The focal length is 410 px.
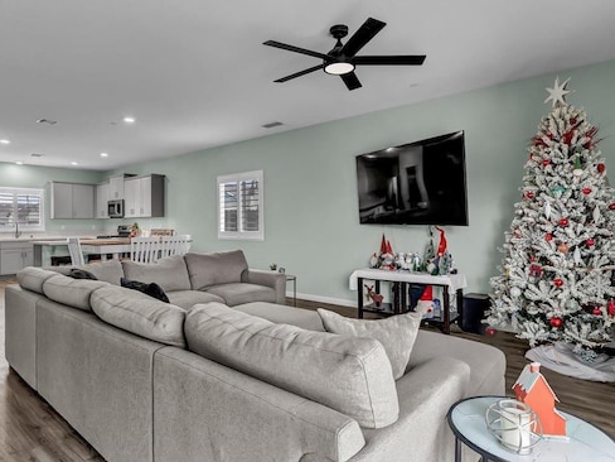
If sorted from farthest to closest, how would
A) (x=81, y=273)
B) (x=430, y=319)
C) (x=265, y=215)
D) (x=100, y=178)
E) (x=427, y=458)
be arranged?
(x=100, y=178), (x=265, y=215), (x=430, y=319), (x=81, y=273), (x=427, y=458)

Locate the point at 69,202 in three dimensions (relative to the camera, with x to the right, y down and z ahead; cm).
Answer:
(-567, -68, 938)

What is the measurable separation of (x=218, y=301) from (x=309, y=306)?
82.6 inches

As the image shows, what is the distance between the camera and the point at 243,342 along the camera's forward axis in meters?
1.38

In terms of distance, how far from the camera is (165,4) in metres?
2.61

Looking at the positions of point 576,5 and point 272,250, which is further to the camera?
point 272,250

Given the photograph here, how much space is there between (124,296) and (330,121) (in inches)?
175

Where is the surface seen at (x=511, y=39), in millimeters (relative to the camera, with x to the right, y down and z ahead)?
(1614, -1526, 3388)

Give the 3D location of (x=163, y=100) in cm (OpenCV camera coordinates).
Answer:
(-165, -149, 456)

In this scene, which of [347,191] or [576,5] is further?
[347,191]

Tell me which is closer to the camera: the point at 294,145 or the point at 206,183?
the point at 294,145

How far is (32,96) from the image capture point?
4269 mm

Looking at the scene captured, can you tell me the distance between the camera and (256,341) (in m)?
1.36

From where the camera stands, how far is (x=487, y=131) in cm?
456

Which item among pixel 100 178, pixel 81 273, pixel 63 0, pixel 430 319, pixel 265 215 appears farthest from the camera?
pixel 100 178

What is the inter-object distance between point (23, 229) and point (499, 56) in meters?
9.72

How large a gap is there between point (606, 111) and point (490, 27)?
5.37ft

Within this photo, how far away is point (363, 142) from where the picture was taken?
5500 mm

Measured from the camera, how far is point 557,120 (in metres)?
3.58

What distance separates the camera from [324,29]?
10.0ft

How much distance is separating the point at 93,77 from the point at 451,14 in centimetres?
319

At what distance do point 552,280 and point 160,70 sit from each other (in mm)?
3855

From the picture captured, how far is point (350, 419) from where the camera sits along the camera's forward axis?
1.07 m
